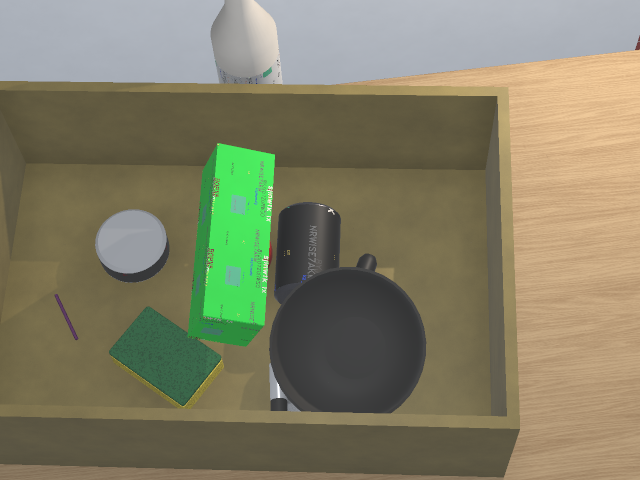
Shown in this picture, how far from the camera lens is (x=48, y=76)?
2096 mm

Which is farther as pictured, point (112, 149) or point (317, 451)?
point (112, 149)

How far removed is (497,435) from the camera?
4.180ft

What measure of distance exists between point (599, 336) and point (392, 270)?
25.3cm

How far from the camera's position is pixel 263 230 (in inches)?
54.80

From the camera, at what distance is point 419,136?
151.0 cm

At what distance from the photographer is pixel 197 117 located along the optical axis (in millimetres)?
1490

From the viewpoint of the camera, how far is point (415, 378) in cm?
132.5

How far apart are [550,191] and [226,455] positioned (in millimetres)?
518

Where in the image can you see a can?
[132,245]

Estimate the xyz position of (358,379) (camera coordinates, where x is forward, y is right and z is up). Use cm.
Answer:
(138.1, 4.2, -15.1)

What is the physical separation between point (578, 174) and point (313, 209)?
0.343m

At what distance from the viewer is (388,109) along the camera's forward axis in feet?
4.789

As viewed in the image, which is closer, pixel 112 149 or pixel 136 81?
pixel 112 149

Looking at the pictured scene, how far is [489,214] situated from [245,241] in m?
0.309

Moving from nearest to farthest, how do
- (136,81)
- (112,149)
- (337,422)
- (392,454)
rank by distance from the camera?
(337,422) → (392,454) → (112,149) → (136,81)

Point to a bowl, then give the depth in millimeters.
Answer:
(347, 343), 1388 millimeters

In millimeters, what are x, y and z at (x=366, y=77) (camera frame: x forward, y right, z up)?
(2203, 80, 281)

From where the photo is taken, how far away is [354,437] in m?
1.297
